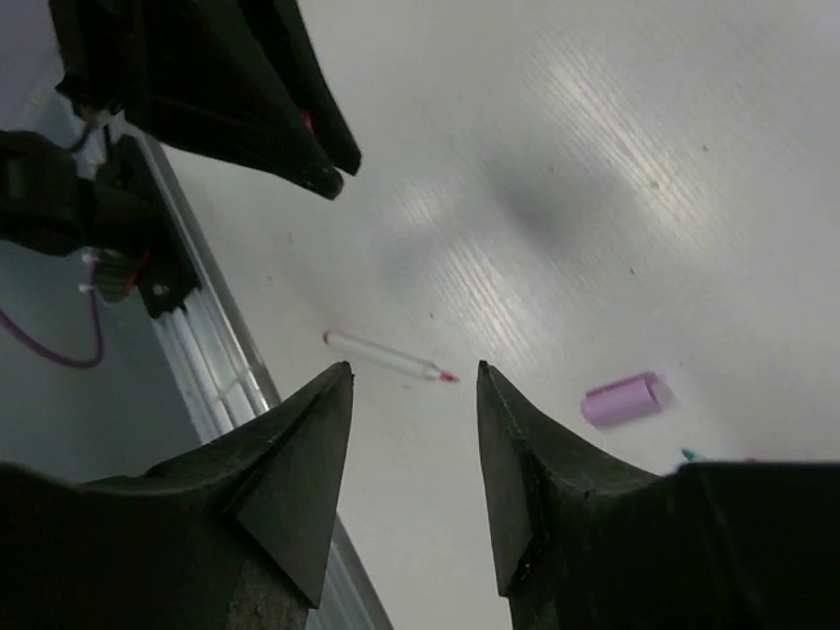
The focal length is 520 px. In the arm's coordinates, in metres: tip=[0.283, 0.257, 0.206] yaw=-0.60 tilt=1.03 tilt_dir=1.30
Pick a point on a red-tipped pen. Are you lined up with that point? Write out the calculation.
Red-tipped pen: pixel (390, 356)
Where the gripper would land if it went straight down: (573, 362)
Error right in the picture ≈ -0.135 m
Error up in the picture ≈ 0.002 m
Picture right, in the arm's axes = (cos(yaw), sin(yaw)) = (cos(-0.60), sin(-0.60)) = (0.825, -0.565)
Picture up, in the arm's axes = (-sin(yaw), cos(yaw)) = (0.565, 0.825)
Move = error right · picture right + error up · picture up = -0.135 · (0.825, -0.565) + 0.002 · (0.565, 0.825) = (-0.110, 0.078) m
Goal = tip + move = (0.283, 0.257) + (-0.110, 0.078) = (0.173, 0.335) m
Distance to move = √((-0.110)² + 0.078²) = 0.135 m
Lined up (within 0.02 m)? 0.135 ≥ 0.02, so no
